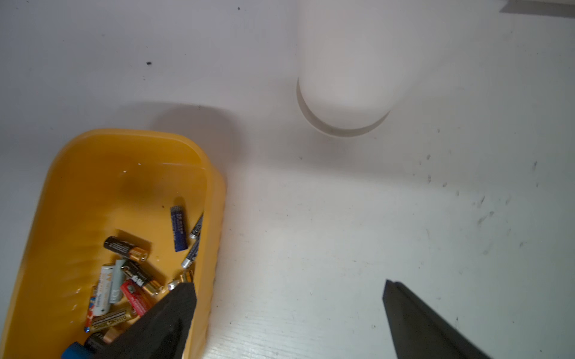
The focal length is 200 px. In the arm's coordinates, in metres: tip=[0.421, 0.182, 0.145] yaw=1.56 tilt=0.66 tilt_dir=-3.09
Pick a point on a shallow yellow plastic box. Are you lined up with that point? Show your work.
Shallow yellow plastic box: pixel (120, 175)
Spot straight below the gripper: (293, 251)
Offset right in the picture ≈ -0.214 m
Offset up in the picture ≈ 0.082 m
Picture right, in the arm's axes = (cos(yaw), sin(yaw)) = (cos(1.56), sin(1.56)) = (0.011, 1.000)
Picture up, in the arm's axes = (-sin(yaw), cos(yaw)) = (-1.000, 0.011)
Move = offset right × picture right + offset up × picture up = -0.214 × (0.011, 1.000) + 0.082 × (-1.000, 0.011) = (-0.084, -0.213) m
Goal = tip + move = (0.421, 0.182) + (-0.084, -0.213) = (0.337, -0.031) m
Distance to move = √((-0.084)² + (-0.213)²) = 0.229 m
Lined up (within 0.02 m)? 0.229 ≥ 0.02, so no
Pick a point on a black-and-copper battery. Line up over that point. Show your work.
Black-and-copper battery: pixel (120, 247)
Spot straight below the gripper: (293, 251)
Offset right in the picture ≈ -0.194 m
Offset up in the picture ≈ 0.003 m
Picture right, in the arm's axes = (cos(yaw), sin(yaw)) = (cos(1.56), sin(1.56)) = (0.011, 1.000)
Picture up, in the arm's axes = (-sin(yaw), cos(yaw)) = (-1.000, 0.011)
Move = offset right × picture right + offset up × picture up = -0.194 × (0.011, 1.000) + 0.003 × (-1.000, 0.011) = (-0.005, -0.194) m
Goal = tip + move = (0.421, 0.182) + (-0.005, -0.194) = (0.416, -0.012) m
Distance to move = √((-0.005)² + (-0.194)²) = 0.194 m
Lined up before moving (within 0.02 m)? 0.194 ≥ 0.02, so no
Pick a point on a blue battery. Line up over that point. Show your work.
Blue battery: pixel (176, 211)
Spot straight below the gripper: (293, 251)
Offset right in the picture ≈ -0.135 m
Offset up in the picture ≈ 0.041 m
Picture right, in the arm's axes = (cos(yaw), sin(yaw)) = (cos(1.56), sin(1.56)) = (0.011, 1.000)
Picture up, in the arm's axes = (-sin(yaw), cos(yaw)) = (-1.000, 0.011)
Move = offset right × picture right + offset up × picture up = -0.135 × (0.011, 1.000) + 0.041 × (-1.000, 0.011) = (-0.042, -0.135) m
Goal = tip + move = (0.421, 0.182) + (-0.042, -0.135) = (0.379, 0.047) m
Distance to move = √((-0.042)² + (-0.135)²) = 0.141 m
Lined up before moving (within 0.02 m)? 0.141 ≥ 0.02, so no
